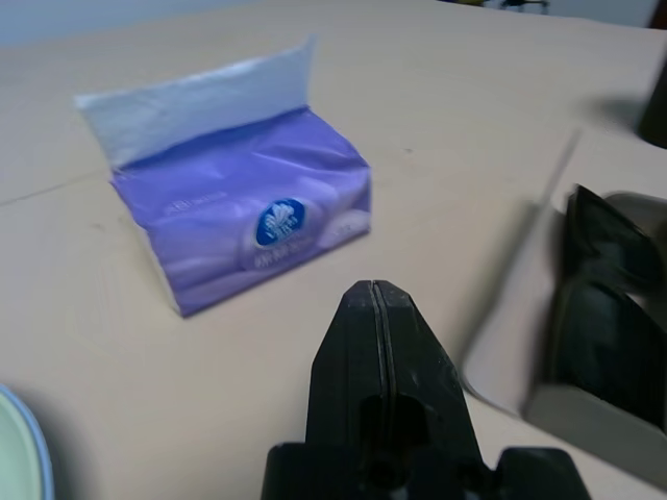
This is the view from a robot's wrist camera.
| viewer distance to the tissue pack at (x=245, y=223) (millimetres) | 189 |
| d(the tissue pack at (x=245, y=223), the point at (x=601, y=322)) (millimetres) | 156 |
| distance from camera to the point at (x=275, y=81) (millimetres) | 201 |
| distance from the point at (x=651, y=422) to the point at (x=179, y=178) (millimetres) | 203 |
